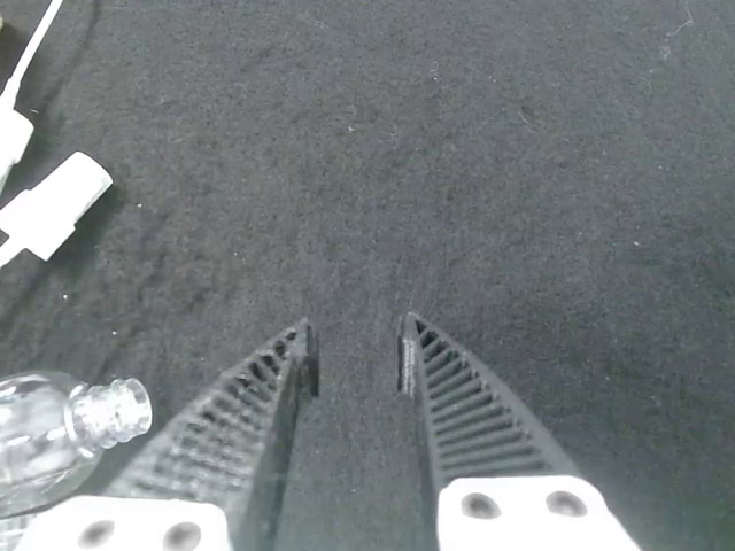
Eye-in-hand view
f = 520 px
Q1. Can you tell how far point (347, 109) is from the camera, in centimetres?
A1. 22.8 centimetres from the camera.

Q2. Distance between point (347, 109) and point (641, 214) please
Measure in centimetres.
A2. I'd say 12.9 centimetres.

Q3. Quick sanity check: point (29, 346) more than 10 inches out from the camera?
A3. No.

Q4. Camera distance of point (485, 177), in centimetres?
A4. About 21.3 centimetres.

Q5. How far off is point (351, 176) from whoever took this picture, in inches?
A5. 8.5 inches or so.

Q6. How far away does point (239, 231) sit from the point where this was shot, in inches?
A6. 8.2 inches or so.

